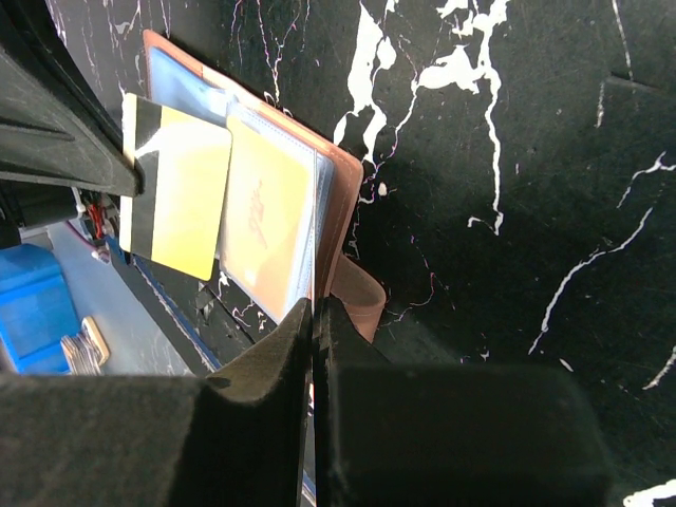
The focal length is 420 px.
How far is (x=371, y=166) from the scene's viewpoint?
147 millimetres

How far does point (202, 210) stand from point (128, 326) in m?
0.365

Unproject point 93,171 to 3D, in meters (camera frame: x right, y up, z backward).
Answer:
(-0.117, 0.041, -0.197)

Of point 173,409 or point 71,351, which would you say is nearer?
point 173,409

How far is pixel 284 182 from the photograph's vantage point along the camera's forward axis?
0.558 ft

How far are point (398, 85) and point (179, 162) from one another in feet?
0.383

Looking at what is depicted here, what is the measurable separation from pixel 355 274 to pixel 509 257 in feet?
0.210

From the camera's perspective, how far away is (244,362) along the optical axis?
0.287 ft

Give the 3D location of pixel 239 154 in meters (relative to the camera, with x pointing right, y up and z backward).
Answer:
(-0.044, 0.046, -0.185)

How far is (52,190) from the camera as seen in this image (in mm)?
375

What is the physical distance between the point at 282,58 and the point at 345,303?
0.099 metres

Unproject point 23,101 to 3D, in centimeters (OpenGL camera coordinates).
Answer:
(-13.9, 6.8, -18.1)

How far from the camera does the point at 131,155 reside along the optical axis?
0.647ft

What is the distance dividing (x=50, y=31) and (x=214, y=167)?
0.097 m

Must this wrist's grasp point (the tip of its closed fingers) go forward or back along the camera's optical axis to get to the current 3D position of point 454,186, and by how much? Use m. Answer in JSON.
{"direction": "back", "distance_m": 0.023}

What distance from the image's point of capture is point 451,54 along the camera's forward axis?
0.113m

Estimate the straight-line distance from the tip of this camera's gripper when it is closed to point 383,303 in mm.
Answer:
29

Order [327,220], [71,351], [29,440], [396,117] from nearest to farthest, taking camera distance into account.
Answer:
[29,440], [396,117], [327,220], [71,351]

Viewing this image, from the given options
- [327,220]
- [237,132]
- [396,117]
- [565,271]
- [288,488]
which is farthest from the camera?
[237,132]

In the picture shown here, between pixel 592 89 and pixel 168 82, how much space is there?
0.618 feet

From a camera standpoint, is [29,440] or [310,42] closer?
[29,440]

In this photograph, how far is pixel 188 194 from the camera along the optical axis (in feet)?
0.671

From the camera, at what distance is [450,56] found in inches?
4.48

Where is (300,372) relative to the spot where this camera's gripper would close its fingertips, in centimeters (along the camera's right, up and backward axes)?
(-0.1, -1.1, 4.9)

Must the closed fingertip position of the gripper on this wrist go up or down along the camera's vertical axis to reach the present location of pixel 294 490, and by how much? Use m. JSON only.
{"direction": "down", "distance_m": 0.032}

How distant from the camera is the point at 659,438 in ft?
0.356

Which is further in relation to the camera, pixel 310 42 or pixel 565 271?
pixel 310 42
